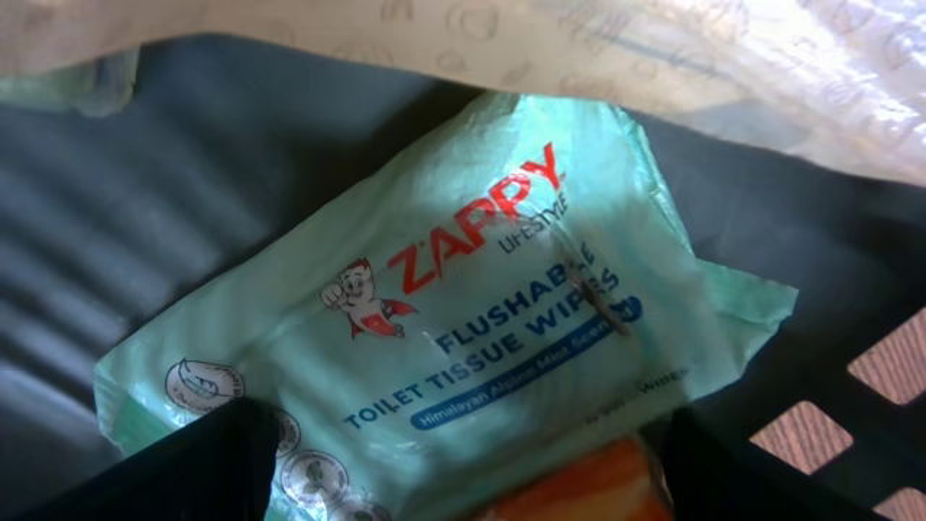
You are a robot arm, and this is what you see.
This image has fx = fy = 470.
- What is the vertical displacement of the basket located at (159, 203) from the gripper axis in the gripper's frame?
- Up by 43 mm.
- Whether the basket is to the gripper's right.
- No.
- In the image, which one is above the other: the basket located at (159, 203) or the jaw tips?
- The basket located at (159, 203).
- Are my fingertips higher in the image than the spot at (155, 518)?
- Yes.
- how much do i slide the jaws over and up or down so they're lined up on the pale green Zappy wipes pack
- Left by 5 mm, then up by 23 mm.
